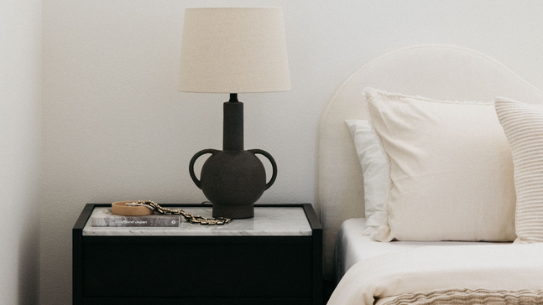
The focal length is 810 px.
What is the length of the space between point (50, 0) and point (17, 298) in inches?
39.1

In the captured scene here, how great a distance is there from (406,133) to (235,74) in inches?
21.4

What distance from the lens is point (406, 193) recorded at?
2.37 m

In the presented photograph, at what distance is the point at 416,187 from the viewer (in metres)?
2.36

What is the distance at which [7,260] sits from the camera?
2.22 metres

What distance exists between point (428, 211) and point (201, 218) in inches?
26.9

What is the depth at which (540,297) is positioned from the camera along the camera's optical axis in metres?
1.58

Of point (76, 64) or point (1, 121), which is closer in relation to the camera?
point (1, 121)

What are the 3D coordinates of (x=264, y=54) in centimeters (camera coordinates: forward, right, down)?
(239, -2, -29)

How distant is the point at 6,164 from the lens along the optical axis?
2.17 metres

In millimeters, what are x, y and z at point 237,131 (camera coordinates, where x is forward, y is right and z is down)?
(2509, -107, -66)

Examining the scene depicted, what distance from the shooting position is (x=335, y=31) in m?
2.75

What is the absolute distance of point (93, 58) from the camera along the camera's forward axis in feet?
8.94

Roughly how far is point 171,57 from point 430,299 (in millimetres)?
1446

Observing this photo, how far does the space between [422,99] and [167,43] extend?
87 cm

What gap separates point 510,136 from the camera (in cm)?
227

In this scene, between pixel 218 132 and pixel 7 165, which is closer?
pixel 7 165

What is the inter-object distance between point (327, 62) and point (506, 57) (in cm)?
61

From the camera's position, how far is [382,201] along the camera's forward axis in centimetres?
249

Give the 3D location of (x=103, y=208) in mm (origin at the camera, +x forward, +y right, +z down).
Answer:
(2658, -552, 184)

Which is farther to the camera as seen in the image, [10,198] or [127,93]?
[127,93]
